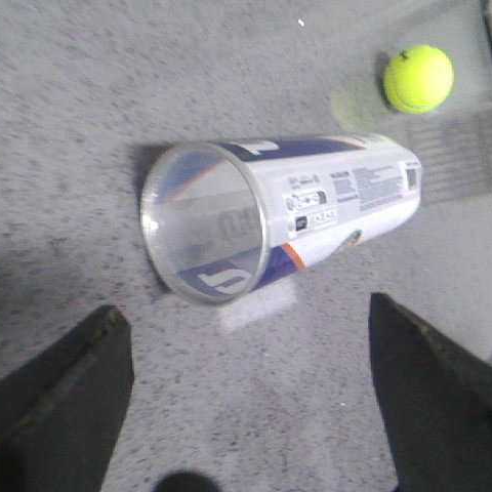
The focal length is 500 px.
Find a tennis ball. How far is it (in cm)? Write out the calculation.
Position in the image: (418, 76)
Opposite edges: (384, 78), (453, 78)
Size in the image = 453 - 384 = 69 px
Physical size ≈ 6.4 cm
Distance from the camera = focal length × physical size / size in the image = 500 × 6.4 / 69 = 46.4 cm
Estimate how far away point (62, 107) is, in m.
0.22
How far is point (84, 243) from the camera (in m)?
0.22
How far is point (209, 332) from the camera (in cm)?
26.6
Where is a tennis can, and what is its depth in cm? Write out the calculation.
Position in the image: (323, 194)
Opposite edges: (278, 139), (285, 275)
Size in the image = √((285 - 278)² + (275 - 139)²) = 136 px
Physical size ≈ 6.4 cm
Distance from the camera = focal length × physical size / size in the image = 500 × 6.4 / 136 = 23.5 cm
